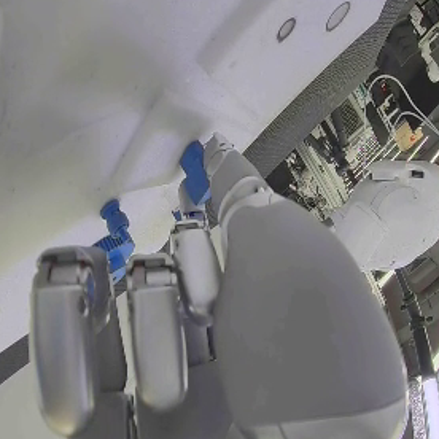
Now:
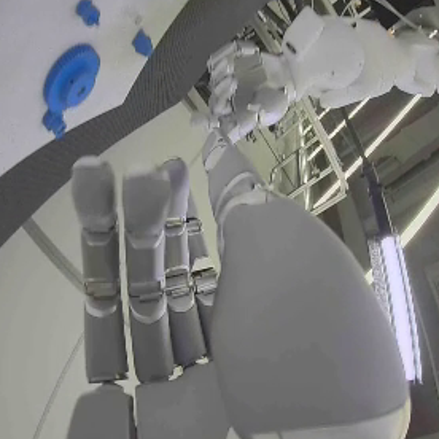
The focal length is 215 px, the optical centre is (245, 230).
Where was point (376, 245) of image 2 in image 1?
[417, 386]
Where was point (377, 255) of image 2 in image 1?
[417, 397]
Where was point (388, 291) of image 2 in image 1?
[427, 437]
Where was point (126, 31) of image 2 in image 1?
[164, 208]
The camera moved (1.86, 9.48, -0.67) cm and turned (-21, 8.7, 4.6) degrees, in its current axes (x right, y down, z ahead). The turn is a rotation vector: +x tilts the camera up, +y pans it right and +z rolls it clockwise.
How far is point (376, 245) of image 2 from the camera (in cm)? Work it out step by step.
In image 1: (417, 386)
Lens distortion: too large to triangulate
Depth by eye ~ 62.4 cm
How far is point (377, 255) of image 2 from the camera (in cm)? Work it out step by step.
In image 1: (417, 397)
Lens distortion: too large to triangulate
Depth by eye ~ 61.3 cm
